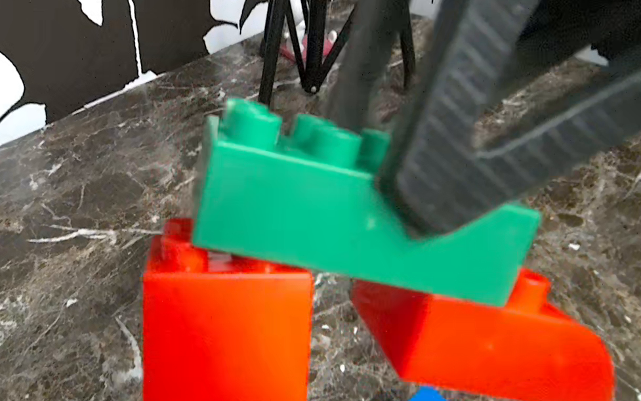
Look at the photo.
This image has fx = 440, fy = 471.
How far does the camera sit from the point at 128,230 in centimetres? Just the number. 36.6
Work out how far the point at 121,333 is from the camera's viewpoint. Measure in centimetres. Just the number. 29.4
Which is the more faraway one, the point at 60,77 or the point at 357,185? point at 60,77
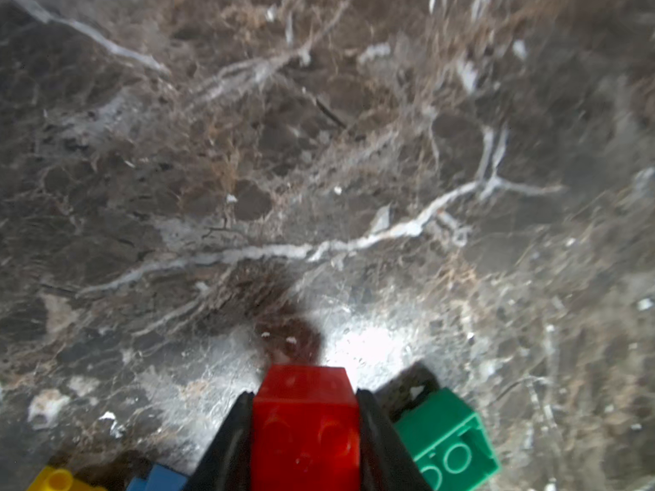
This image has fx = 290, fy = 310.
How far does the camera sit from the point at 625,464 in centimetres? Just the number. 19.9
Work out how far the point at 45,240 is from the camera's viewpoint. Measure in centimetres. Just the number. 9.8
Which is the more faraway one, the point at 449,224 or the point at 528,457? point at 528,457
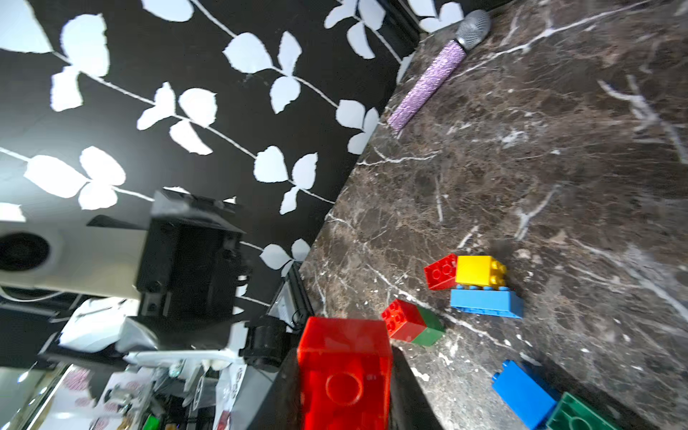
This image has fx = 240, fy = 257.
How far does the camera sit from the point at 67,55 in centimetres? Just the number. 47.3
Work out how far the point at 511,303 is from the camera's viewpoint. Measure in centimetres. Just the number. 24.7
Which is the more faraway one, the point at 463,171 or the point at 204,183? point at 204,183
